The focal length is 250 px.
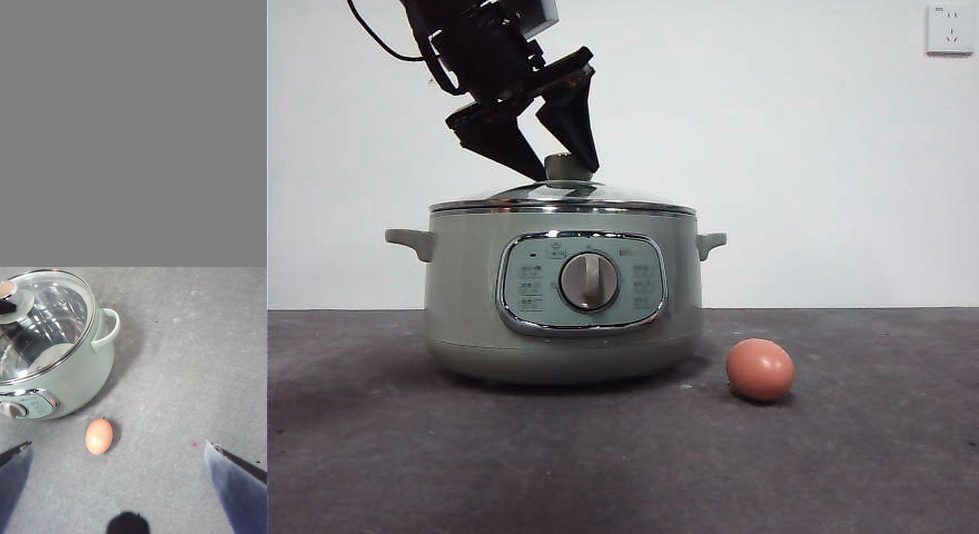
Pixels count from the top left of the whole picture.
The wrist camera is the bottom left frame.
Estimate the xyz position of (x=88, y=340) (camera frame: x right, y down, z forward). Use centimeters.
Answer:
(-6.5, -8.7, 35.8)

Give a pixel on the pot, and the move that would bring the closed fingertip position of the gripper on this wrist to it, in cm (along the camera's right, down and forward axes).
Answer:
(82, 375), offset (-7.3, -6.3, 24.4)

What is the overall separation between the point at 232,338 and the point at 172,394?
0.517 feet

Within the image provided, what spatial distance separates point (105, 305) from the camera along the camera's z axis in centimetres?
57.0

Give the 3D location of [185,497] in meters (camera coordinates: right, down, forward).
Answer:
(0.074, 0.136, 0.357)

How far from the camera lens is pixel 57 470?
40.5 cm

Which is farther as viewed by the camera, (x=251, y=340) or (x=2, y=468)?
(x=251, y=340)

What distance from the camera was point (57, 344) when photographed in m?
0.50

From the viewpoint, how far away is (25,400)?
35.6 centimetres

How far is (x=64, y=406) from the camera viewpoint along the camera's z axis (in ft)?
1.30

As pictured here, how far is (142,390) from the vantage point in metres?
0.45

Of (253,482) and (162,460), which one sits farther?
(162,460)

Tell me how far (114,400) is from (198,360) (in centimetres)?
17.0

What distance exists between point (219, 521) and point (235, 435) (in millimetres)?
124

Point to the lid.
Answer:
(49,329)

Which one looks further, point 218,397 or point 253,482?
point 218,397

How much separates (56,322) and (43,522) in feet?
1.12

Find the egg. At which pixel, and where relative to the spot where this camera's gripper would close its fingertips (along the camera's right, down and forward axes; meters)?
(99, 437), offset (-0.048, 0.031, 0.250)

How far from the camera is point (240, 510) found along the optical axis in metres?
0.10

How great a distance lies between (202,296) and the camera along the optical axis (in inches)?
20.93
